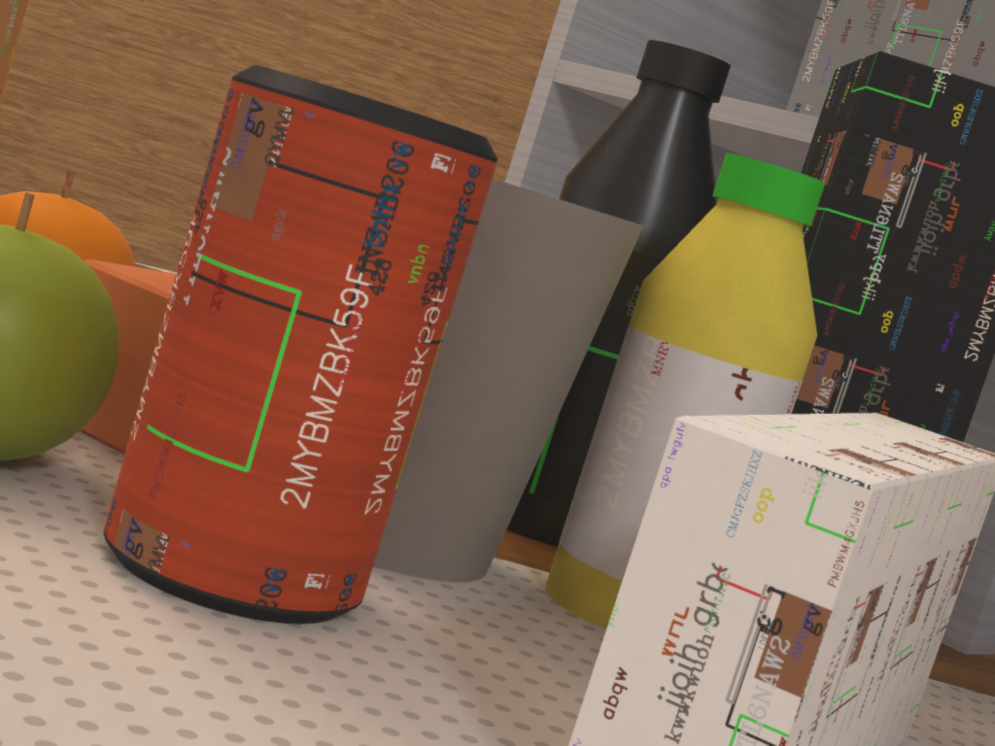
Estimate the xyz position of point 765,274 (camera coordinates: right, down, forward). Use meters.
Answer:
(0.075, -0.028, 0.440)

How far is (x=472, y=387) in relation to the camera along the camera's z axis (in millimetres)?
426

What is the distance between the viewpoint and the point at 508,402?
0.432 metres

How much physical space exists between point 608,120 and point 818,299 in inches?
11.11

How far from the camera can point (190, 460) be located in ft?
1.162

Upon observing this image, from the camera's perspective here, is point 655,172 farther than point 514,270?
Yes

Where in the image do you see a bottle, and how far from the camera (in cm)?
(693, 360), 43.8 cm

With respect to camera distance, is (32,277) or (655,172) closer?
(32,277)

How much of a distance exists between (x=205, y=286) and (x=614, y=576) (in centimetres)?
15.6

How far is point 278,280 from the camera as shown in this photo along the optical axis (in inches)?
13.66

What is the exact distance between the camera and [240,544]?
35.4cm

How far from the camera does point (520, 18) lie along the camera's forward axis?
3932 millimetres

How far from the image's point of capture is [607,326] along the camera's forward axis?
52.4cm

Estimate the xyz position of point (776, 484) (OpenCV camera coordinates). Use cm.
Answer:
(4.9, 2.0, 27.5)

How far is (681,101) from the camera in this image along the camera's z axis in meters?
0.529

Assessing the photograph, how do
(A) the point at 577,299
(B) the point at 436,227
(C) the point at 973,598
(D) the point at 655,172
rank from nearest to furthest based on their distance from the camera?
(B) the point at 436,227
(A) the point at 577,299
(D) the point at 655,172
(C) the point at 973,598

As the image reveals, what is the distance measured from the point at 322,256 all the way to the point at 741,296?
141 millimetres

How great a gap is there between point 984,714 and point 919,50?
0.282 meters
